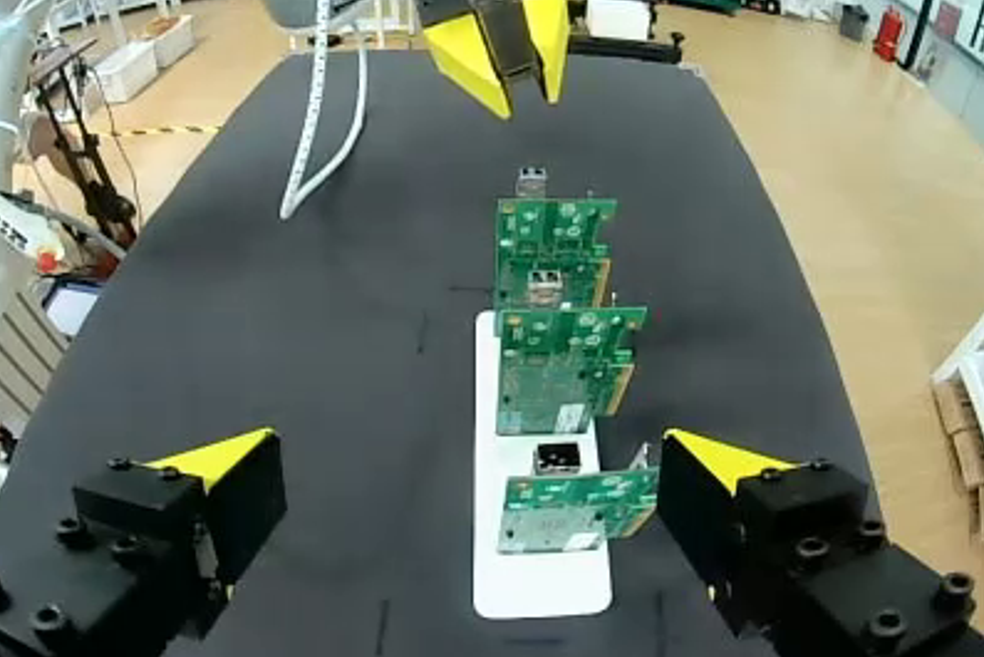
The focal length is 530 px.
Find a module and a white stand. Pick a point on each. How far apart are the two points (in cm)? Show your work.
Module: pixel (563, 358), depth ≈ 25.3 cm
White stand: pixel (514, 583), depth ≈ 25.8 cm
Offset in the image plane ≈ 13.9 cm
Depth offset = 25.8 - 25.3 = 0.5 cm
Distance = sqrt(offset in the image plane^2 + depth offset^2) = sqrt(13.9^2 + 0.5^2) = 13.9 cm
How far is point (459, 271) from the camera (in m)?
0.442
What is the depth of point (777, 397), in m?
0.347
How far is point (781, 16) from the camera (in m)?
3.413
